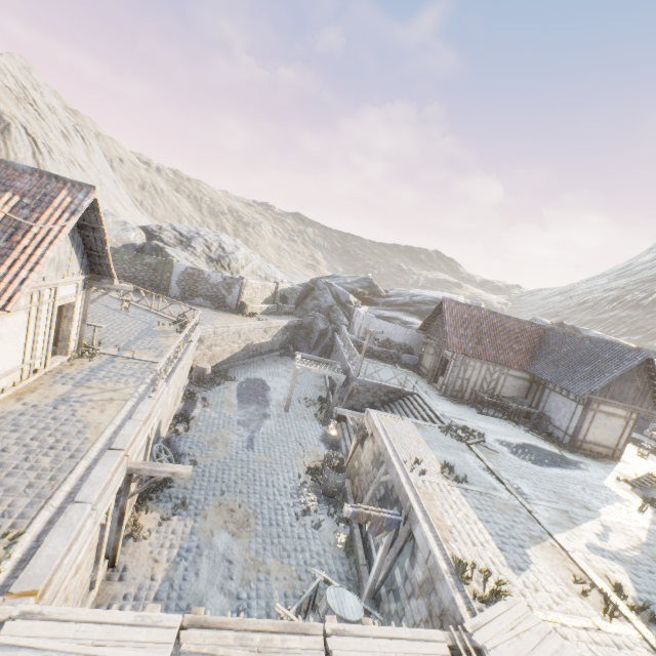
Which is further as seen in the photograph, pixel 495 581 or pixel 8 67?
pixel 8 67

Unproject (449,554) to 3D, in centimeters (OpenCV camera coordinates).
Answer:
(284, 528, 766)

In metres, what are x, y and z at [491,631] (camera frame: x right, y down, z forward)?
(2.90, 5.40, 5.82)

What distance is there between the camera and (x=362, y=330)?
88.1ft

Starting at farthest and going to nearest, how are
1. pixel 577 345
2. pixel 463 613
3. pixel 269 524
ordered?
pixel 577 345
pixel 269 524
pixel 463 613

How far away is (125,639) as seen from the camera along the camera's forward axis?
4.27 m

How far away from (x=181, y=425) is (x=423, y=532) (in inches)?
473

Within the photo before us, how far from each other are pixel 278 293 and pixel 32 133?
44133mm

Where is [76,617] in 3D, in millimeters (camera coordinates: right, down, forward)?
(-3317, 3817, 4324)

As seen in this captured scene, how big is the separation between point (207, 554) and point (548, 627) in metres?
8.51

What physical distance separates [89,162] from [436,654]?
3770 inches

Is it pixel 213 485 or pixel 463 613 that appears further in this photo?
pixel 213 485

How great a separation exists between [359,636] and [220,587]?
545 cm

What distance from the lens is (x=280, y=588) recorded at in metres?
9.20

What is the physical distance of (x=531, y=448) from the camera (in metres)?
16.0

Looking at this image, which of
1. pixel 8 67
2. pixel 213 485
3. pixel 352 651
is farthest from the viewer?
pixel 8 67

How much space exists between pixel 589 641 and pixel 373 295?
38.3 m

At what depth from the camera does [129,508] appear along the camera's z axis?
32.8 ft

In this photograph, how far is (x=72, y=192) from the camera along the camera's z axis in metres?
8.84

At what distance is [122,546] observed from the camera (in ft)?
30.0

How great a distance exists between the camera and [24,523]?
564cm

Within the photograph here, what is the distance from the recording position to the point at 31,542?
534 centimetres

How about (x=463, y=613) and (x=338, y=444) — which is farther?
(x=338, y=444)
